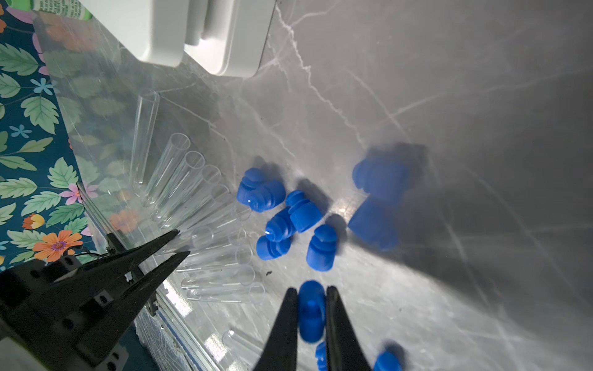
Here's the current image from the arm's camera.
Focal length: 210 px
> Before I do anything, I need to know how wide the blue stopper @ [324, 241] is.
I'd estimate 0.015 m.
